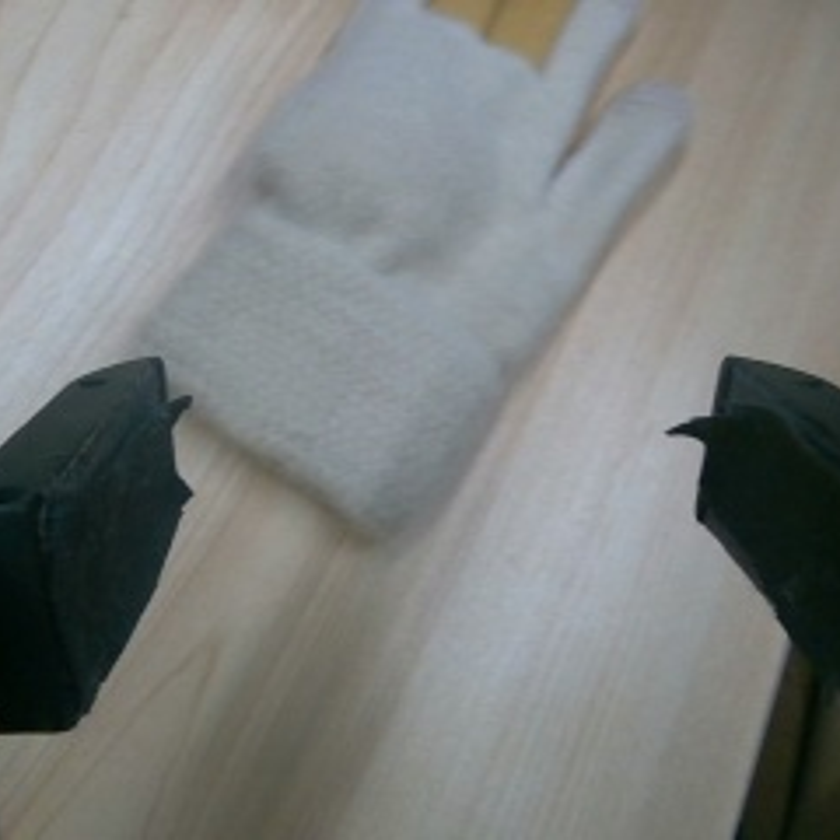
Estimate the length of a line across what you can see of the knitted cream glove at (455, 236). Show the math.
Physical size ≈ 8.7 cm
Edge pixels: (273, 115), (564, 309)
Apparent size = √((564 − 273)² + (309 − 115)²) = 350 px
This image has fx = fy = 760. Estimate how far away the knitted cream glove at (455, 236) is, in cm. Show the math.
Depth = focal length × physical size / apparent size = 760 × 8.7 / 350 = 18.9 cm
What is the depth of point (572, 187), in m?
0.211
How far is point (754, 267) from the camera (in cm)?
22.3
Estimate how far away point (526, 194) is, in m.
0.204
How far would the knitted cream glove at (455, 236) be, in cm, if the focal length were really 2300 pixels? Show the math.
Depth = focal length × physical size / apparent size = 2300 × 8.7 / 350 = 57.2 cm
